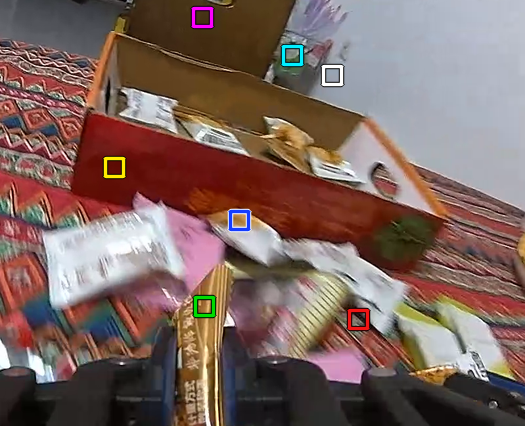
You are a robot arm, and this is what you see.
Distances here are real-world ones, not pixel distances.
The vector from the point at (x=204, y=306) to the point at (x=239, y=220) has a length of 20.8 cm.
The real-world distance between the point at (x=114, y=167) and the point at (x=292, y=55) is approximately 176.2 cm.
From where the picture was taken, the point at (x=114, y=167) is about 34.3 cm away.
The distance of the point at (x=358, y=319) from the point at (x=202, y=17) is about 98.6 cm.
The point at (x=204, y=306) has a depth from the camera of 13.3 cm.
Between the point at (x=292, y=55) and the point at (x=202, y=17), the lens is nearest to the point at (x=202, y=17).
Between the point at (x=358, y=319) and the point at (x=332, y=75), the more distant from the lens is the point at (x=332, y=75).
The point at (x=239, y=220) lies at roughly 34.0 cm from the camera.
